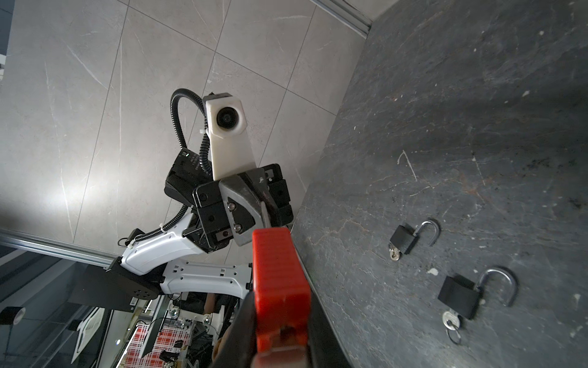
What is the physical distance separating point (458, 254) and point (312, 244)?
1.185 ft

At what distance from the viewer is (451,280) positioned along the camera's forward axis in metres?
0.231

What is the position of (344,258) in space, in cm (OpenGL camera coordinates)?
(13.0, -14.4, -42.8)

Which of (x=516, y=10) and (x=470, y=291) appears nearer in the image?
(x=470, y=291)

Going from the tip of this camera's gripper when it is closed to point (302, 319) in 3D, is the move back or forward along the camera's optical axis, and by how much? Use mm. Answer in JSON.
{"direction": "back", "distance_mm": 19}

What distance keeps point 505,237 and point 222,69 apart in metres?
0.741

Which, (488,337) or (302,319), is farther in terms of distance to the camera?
(488,337)

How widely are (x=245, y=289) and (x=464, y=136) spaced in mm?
468

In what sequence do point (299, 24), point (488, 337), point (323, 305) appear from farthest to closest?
point (299, 24)
point (323, 305)
point (488, 337)

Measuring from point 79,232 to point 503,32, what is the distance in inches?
43.48

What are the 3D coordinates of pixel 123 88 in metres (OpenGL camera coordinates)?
(-0.481, 0.275, -0.630)

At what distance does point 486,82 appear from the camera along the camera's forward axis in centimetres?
27.3

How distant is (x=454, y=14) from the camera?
1.173 feet

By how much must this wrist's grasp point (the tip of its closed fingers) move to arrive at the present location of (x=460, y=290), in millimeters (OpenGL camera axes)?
(194, -56, -126)

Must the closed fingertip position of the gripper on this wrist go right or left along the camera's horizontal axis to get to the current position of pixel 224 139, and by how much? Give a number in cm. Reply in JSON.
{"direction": "left", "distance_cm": 5.6}

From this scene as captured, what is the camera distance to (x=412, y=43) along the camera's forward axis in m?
0.437

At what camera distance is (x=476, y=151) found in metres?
0.259

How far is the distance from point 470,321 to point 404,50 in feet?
1.582

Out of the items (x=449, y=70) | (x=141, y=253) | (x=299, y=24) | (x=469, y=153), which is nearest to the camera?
(x=469, y=153)

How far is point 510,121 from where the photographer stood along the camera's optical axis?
0.236 meters

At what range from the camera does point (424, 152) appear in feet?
1.077

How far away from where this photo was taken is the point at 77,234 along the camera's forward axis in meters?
0.686

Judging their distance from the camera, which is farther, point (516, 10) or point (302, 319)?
point (516, 10)

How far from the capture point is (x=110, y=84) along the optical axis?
0.621 metres

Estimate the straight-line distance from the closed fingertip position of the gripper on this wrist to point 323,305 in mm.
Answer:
407

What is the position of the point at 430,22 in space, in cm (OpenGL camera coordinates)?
(29.4, 29.9, -40.6)

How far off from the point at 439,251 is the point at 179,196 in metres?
0.346
